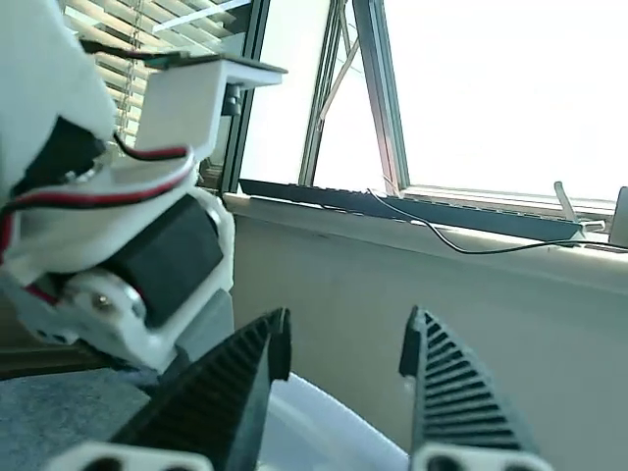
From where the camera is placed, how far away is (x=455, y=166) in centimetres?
89.6

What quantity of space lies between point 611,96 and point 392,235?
459 mm

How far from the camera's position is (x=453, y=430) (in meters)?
0.08

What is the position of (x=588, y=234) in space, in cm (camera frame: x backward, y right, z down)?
(-39.5, 23.4, -0.1)

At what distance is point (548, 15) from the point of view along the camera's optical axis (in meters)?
0.69

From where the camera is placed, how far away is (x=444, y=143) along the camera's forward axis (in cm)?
89.1

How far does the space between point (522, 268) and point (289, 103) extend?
1.688 ft

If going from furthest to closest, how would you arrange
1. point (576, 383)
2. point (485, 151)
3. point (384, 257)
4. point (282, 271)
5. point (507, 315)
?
point (485, 151) > point (282, 271) > point (384, 257) > point (507, 315) > point (576, 383)

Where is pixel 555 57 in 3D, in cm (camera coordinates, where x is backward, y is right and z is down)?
(-70.3, 36.5, -28.2)

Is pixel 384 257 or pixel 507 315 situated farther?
pixel 384 257

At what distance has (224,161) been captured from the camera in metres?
0.70

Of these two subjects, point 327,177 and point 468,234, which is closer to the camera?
point 468,234

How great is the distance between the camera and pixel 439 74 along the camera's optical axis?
2.761ft

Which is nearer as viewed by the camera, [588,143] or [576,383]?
[576,383]

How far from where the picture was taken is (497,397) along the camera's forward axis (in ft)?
0.29

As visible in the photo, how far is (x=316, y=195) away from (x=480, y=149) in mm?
443

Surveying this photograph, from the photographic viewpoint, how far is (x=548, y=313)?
15.75 inches

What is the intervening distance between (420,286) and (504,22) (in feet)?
1.68

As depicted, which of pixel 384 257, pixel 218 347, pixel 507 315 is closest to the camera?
pixel 218 347

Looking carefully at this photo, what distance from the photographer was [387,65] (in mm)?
888

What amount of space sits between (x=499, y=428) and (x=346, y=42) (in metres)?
0.88

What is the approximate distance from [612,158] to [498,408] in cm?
76.6

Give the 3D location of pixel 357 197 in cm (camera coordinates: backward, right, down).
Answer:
(-50.4, 3.7, -4.3)
